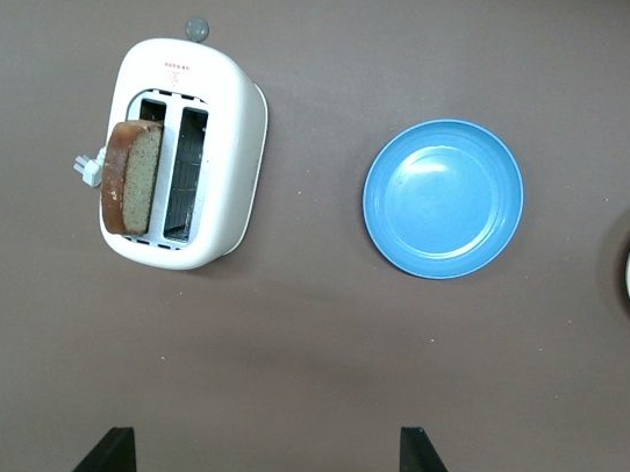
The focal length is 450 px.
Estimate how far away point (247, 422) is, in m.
0.656
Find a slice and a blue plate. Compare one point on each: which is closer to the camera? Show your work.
Slice: at (133, 151), depth ~ 38.0 cm
Blue plate: at (445, 188), depth ~ 57.3 cm
Comparison: 38.0 < 57.3
Closer to the camera: slice
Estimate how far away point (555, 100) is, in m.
0.553
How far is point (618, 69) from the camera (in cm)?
54.3
